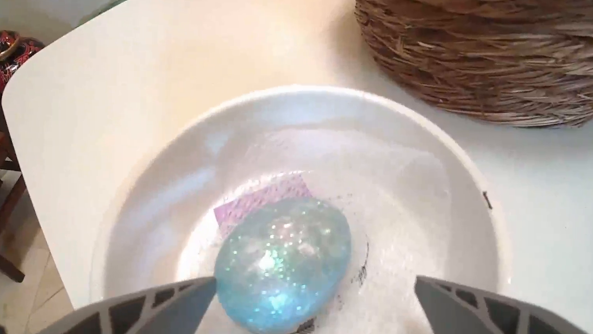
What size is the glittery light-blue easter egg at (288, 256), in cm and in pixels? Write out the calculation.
Actual size ~ 5.2 cm
Edge pixels: (229, 316), (337, 209)
Size in the image = sqrt((337 - 229)**2 + (316 - 209)**2) = 152 px
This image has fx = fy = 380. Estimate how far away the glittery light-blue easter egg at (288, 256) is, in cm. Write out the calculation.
Depth = focal length * actual size / size in the image = 380 * 5.2 / 152 = 13.0 cm
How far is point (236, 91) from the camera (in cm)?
24.1
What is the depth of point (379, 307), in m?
0.147
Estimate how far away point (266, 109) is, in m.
0.162
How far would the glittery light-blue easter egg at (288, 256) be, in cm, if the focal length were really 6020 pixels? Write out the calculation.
Depth = focal length * actual size / size in the image = 6020 * 5.2 / 152 = 205.9 cm
